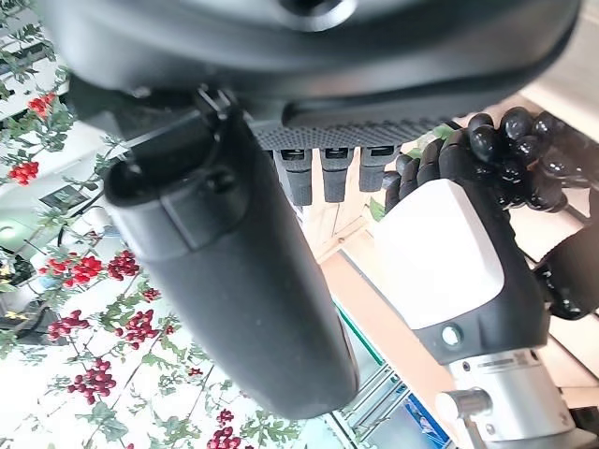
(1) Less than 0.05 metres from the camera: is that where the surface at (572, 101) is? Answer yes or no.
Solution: No.
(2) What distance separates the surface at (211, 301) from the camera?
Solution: Roughly 5.9 centimetres from the viewpoint.
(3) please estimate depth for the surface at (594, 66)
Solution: 11.5 centimetres or so.
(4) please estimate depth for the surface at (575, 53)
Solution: Depth: 11.8 centimetres.
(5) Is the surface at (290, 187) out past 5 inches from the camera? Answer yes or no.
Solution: Yes.
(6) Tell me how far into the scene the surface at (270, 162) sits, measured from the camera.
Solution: I'd say 6.1 centimetres.
